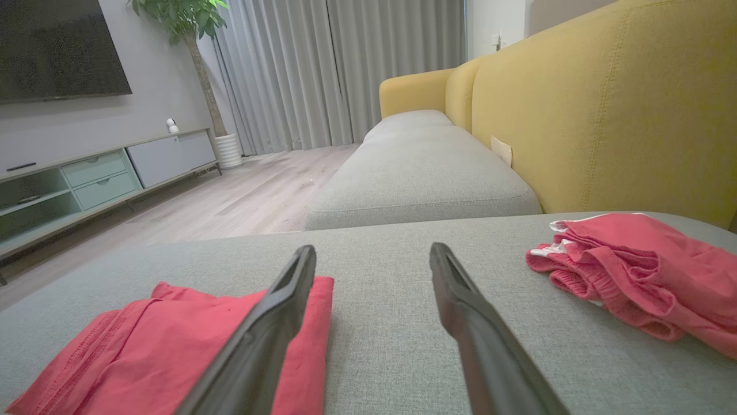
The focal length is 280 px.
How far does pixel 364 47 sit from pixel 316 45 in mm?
576

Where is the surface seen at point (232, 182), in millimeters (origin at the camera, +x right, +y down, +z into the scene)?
(-1284, -448, 2648)

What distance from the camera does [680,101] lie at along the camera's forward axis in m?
0.414

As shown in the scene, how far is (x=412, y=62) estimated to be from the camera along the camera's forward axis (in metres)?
3.338

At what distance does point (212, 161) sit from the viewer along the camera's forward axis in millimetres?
2923

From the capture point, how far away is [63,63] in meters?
1.783

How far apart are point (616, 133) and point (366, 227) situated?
448 mm

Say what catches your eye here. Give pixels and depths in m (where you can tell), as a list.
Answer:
- dark wall television (57, 45)
- potted plant (172, 18): 2.621 m

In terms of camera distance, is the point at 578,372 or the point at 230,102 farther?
the point at 230,102

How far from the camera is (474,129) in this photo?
1.413 metres

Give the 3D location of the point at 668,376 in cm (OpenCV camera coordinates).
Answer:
(19.9, 9.8, 17.8)

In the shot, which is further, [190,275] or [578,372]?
[190,275]

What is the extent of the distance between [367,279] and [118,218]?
2.618 metres

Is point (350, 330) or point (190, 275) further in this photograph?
point (190, 275)

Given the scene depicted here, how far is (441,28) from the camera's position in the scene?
10.315 feet

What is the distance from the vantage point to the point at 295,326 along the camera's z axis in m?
0.087

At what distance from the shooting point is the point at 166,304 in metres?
0.249

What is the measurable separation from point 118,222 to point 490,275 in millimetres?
2605
